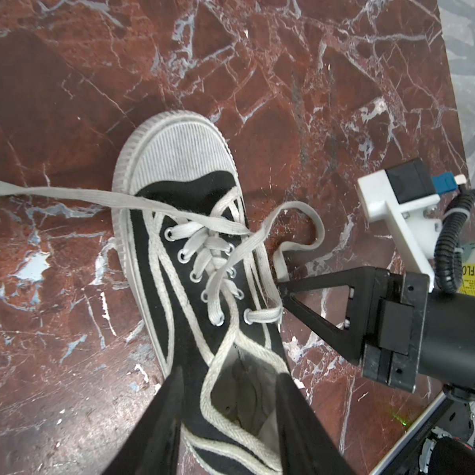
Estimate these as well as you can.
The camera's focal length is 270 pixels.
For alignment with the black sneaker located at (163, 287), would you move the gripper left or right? left
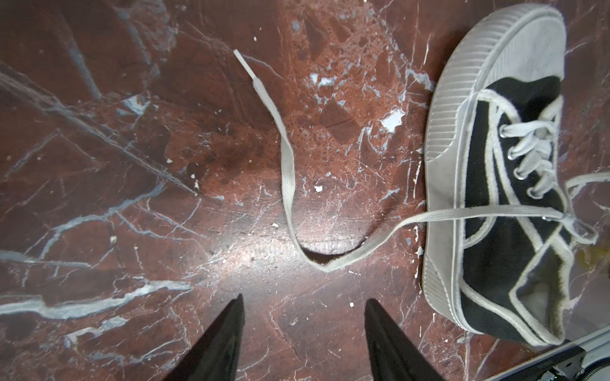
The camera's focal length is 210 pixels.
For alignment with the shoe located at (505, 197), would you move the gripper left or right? right
